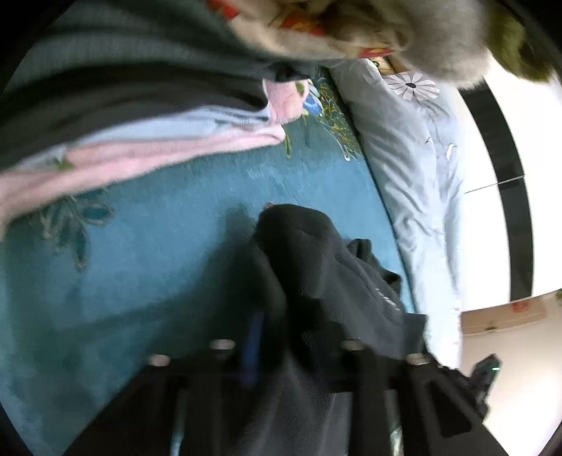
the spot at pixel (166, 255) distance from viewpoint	14.4 centimetres
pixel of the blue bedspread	(157, 252)
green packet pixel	no green packet in this image
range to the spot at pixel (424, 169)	36.9 centimetres
